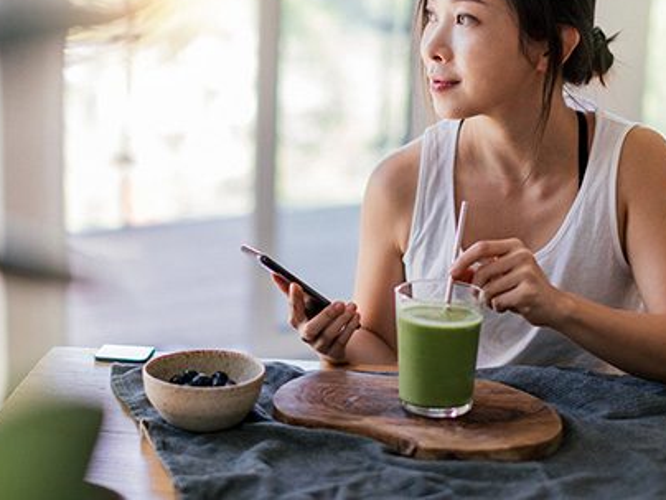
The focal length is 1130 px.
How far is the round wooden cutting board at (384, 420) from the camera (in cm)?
113.1
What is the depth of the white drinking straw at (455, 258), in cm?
118.9
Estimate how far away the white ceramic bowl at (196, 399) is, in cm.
110.2
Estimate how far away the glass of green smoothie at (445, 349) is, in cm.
114.9
